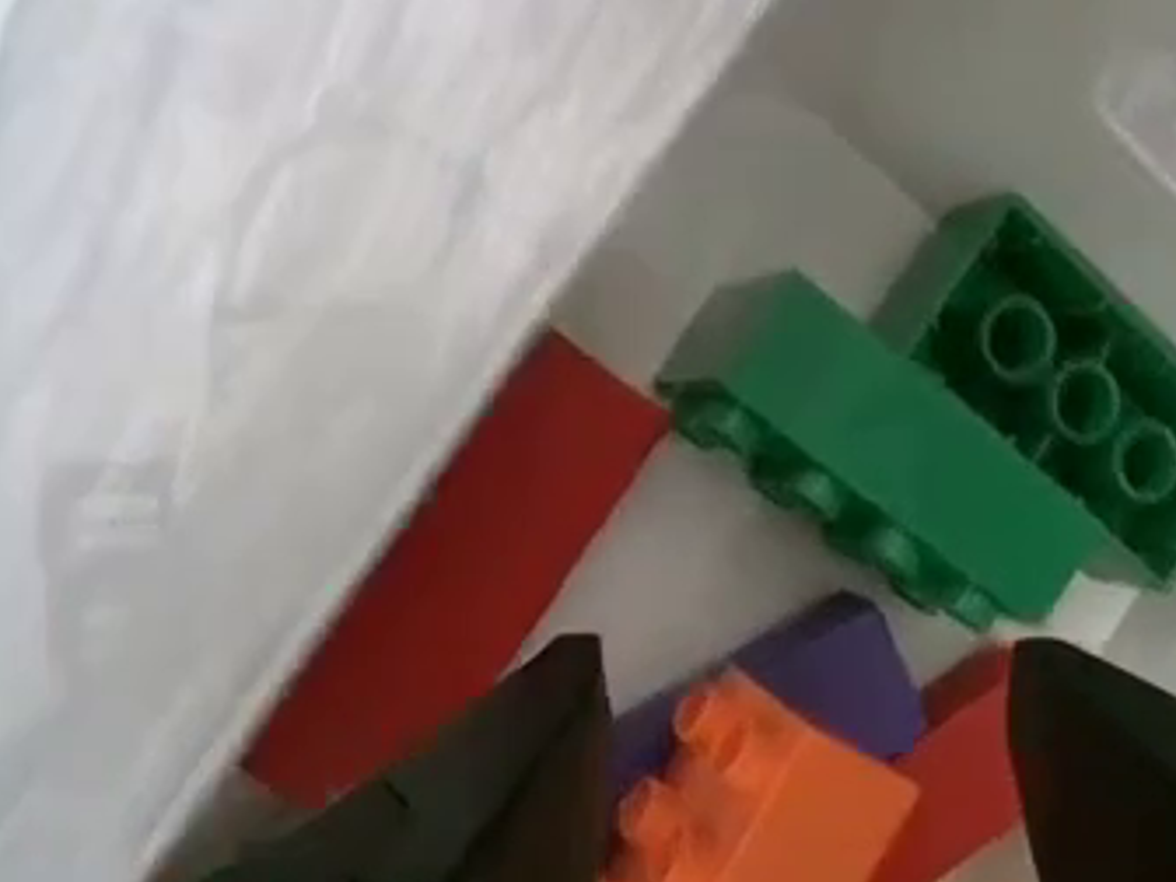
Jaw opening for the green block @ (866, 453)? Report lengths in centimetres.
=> ~2.7 cm
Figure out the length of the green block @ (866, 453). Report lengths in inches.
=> ~2.7 in
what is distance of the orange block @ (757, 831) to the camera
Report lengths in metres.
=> ~0.146 m
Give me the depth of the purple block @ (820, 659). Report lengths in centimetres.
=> ~18.0 cm
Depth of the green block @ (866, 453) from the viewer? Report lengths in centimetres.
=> ~16.2 cm
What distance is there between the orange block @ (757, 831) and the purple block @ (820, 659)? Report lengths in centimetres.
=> ~4.1 cm
